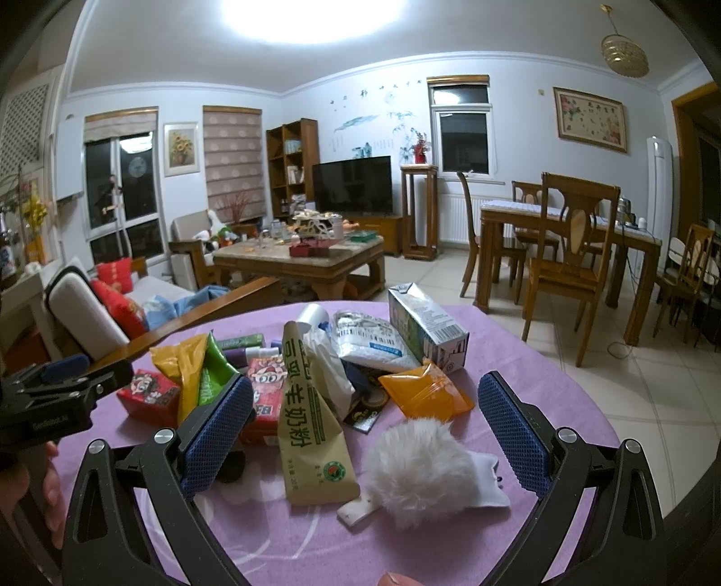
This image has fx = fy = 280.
Query: Could you work out the distance between the white printed bag @ column 374, row 341 and the beige milk-powder sachet @ column 311, row 419? A rough figure will do. Answer in a sentence.
Result: Measured point to point, the white printed bag @ column 374, row 341 and the beige milk-powder sachet @ column 311, row 419 are 12 cm apart.
Query: Verify: the beige milk-powder sachet @ column 311, row 419 has smaller depth from the camera than the white printed bag @ column 374, row 341. Answer yes or no.
Result: Yes.
Query: As seen in the photo, which lies farther from the camera: the orange packet @ column 426, row 395 or the tall carton @ column 426, row 327? Answer in a sentence.
Result: Of the pair the orange packet @ column 426, row 395 and the tall carton @ column 426, row 327, the one farther out is the tall carton.
Query: What's the difference between how far pixel column 172, row 257 is and how far pixel column 527, row 386 is from the camera? A rough figure will do. Answer in a sentence.
Result: The front-to-back separation from pixel column 527, row 386 back to pixel column 172, row 257 is 273 cm.
Query: what is distance between the orange packet @ column 426, row 395 and pixel column 161, row 407
A rough figure will do. Answer in a sentence.
Result: The distance from the orange packet @ column 426, row 395 to pixel column 161, row 407 is 24 cm.
Query: Report the depth value at pixel column 231, row 264. A rough figure will do. Answer in a sentence.
Result: In camera coordinates, pixel column 231, row 264 has a depth of 241 cm.
Query: Of pixel column 224, row 296 and pixel column 339, row 172, which is a longer way from the camera? Answer in a sentence.
Result: Of pixel column 224, row 296 and pixel column 339, row 172, the more distant from the viewpoint is pixel column 339, row 172.
